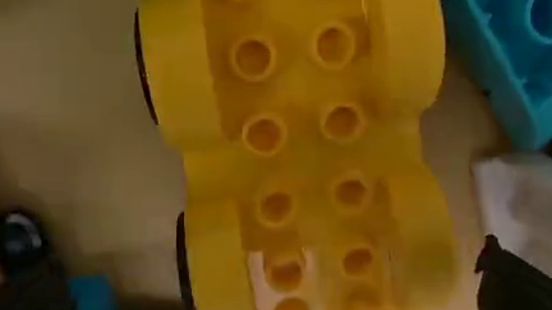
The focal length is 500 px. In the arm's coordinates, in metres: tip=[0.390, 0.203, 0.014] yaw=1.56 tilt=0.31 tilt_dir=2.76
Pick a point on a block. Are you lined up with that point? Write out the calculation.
Block: at (548, 23)
Spot straight below the gripper: (268, 243)
Error right in the picture ≈ 0.064 m
Error up in the picture ≈ 0.048 m
Picture right, in the arm's axes = (cos(yaw), sin(yaw)) = (cos(1.56), sin(1.56)) = (0.011, 1.000)
Picture up, in the arm's axes = (-sin(yaw), cos(yaw)) = (-1.000, 0.011)
Move = error right × picture right + error up × picture up = 0.064 × (0.011, 1.000) + 0.048 × (-1.000, 0.011) = (-0.047, 0.065) m
Target = tip + move = (0.390, 0.203) + (-0.047, 0.065) = (0.343, 0.268) m
Length of the move = √((-0.047)² + 0.065²) = 0.080 m
Lined up (within 0.02 m)? 0.080 ≥ 0.02, so no
